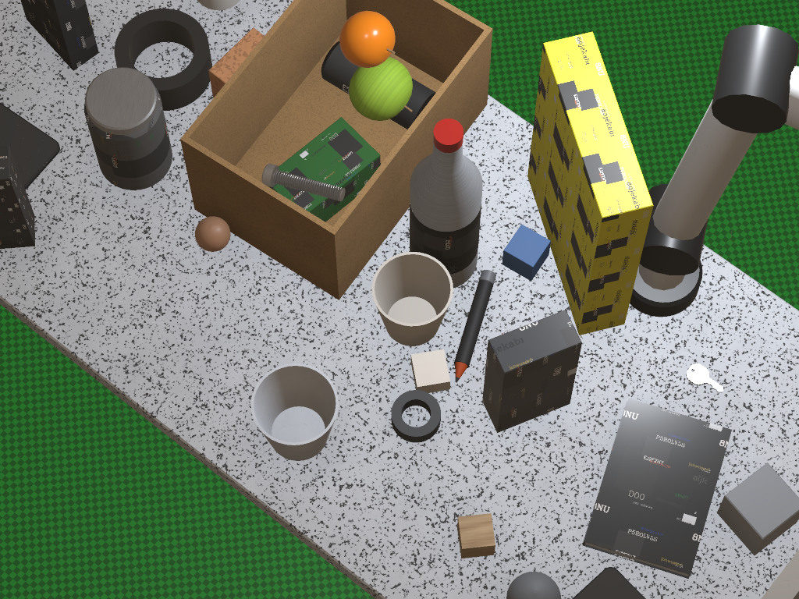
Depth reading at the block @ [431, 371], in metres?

2.3

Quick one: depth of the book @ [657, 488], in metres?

2.3

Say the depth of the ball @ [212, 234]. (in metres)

2.4

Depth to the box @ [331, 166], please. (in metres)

2.4

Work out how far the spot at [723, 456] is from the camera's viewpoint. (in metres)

2.3

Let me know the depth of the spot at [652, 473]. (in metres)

2.3

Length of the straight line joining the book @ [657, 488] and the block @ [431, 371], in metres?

0.3

